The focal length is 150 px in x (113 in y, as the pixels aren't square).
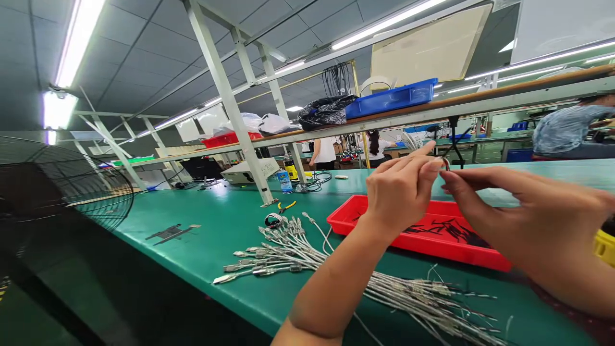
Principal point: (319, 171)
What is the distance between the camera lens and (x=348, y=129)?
0.51 m

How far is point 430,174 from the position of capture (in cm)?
15.0

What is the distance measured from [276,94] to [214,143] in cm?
54.5

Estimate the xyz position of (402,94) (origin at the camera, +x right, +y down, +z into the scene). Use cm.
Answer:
(21.8, -26.6, 39.3)

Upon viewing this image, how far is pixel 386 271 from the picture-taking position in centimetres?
35.1

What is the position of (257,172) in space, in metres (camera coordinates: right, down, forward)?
(-0.310, 0.005, 0.749)

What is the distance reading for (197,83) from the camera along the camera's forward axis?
3.61 meters

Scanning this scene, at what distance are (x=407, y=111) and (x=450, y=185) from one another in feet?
1.26

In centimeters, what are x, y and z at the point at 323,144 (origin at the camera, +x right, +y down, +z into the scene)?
(7.3, -62.4, 268.7)

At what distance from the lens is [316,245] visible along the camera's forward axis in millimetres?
423

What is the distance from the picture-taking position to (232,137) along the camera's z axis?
812 millimetres

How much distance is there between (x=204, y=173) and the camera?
1976mm

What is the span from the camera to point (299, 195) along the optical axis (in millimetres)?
1033

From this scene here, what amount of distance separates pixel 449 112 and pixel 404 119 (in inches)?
4.10

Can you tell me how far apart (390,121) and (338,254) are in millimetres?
466

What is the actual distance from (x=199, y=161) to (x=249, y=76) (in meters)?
1.53

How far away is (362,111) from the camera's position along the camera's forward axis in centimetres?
45.2
